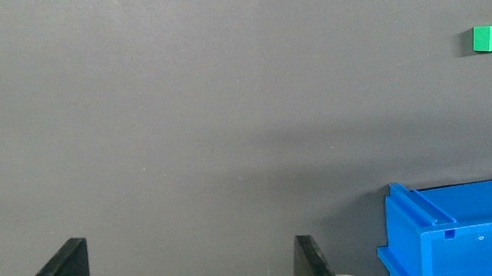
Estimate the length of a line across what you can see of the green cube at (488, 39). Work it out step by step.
Physical size ≈ 3.5 cm
Opposite edges: (488, 26), (488, 51)
Apparent size = 51 - 26 = 25 px
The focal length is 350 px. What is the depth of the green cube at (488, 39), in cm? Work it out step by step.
Distance from the camera = focal length · physical size / apparent size = 350 · 3.5 / 25 = 49.0 cm
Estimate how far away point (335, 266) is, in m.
0.617
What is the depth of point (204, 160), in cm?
57.8
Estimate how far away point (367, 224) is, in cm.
59.6
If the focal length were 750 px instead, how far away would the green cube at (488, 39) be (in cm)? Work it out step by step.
Distance from the camera = focal length · physical size / apparent size = 750 · 3.5 / 25 = 105.0 cm
